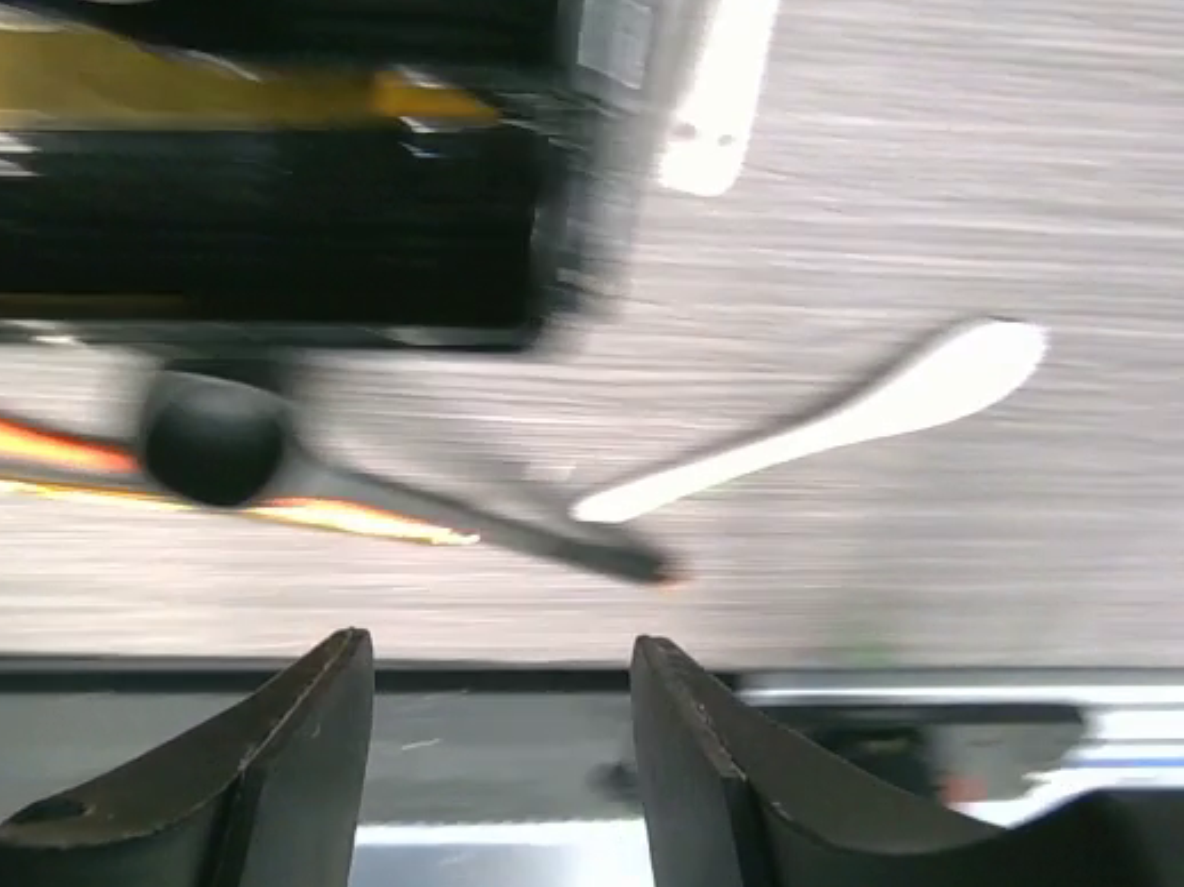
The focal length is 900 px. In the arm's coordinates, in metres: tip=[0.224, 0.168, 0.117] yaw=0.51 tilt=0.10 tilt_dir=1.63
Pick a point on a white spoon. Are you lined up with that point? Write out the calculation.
White spoon: at (977, 364)
Spot straight below the gripper: (488, 318)
Gap right in the picture: about 0.134 m
Gap up in the picture: about -0.017 m
Picture right, in the arm's axes = (cos(yaw), sin(yaw)) = (cos(0.51), sin(0.51)) = (0.873, 0.488)
Picture up, in the arm's axes = (-sin(yaw), cos(yaw)) = (-0.488, 0.873)
Move = gap right * picture right + gap up * picture up = 0.134 * (0.873, 0.488) + (-0.017) * (-0.488, 0.873) = (0.125, 0.051) m
Target = tip + move = (0.224, 0.168) + (0.125, 0.051) = (0.349, 0.219) m
Distance to move = sqrt(0.125^2 + 0.051^2) = 0.135 m
Lined up (within 0.02 m)? 0.135 >= 0.02, so no
